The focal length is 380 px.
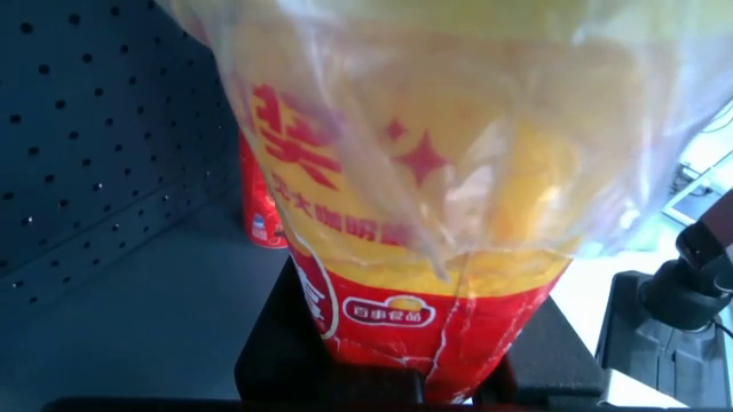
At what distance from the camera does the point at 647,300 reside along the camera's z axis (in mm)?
552

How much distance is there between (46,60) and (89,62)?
0.025 m

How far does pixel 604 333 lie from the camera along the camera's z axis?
534mm

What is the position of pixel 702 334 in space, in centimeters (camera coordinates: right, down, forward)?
(48.1, 17.8, 54.0)

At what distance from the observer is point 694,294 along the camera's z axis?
0.497 m

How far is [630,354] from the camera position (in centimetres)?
51.4

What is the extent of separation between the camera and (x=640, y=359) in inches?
20.10

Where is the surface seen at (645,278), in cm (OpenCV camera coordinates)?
(43.1, 10.5, 58.2)

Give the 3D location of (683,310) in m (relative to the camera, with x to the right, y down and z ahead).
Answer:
(0.434, 0.137, 0.516)

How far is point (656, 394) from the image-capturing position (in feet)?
1.562

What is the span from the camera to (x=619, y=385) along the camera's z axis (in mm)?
476

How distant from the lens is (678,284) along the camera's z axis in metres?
0.505

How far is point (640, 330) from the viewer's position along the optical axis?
1.779 ft
